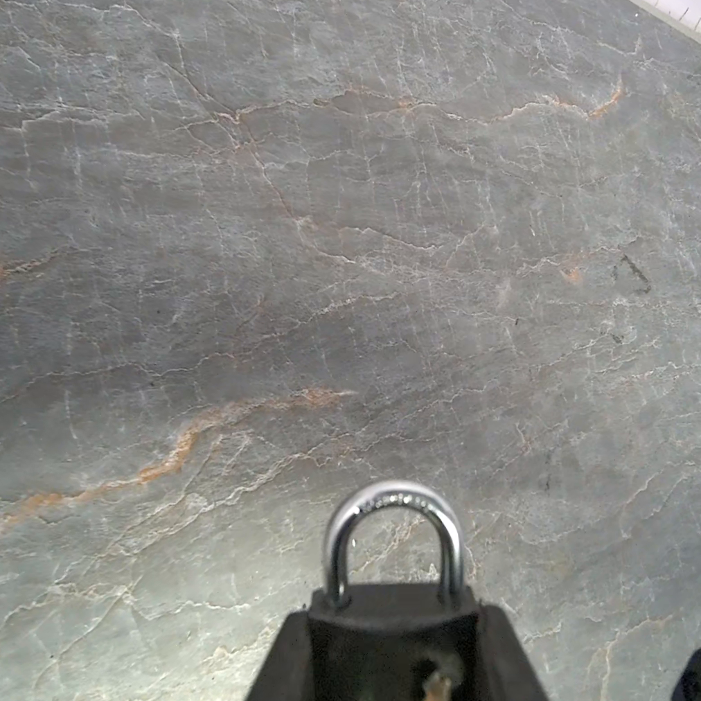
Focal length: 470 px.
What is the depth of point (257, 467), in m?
0.253
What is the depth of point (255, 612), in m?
0.241
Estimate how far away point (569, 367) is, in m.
0.366
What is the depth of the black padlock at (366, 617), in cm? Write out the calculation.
Actual size ≈ 3.1 cm
Endpoints: (307, 615), (476, 622)
Size in pixels = √((476 - 307)² + (622 - 615)²) = 169 px
Depth = focal length × actual size / size in pixels = 470 × 3.1 / 169 = 8.6 cm
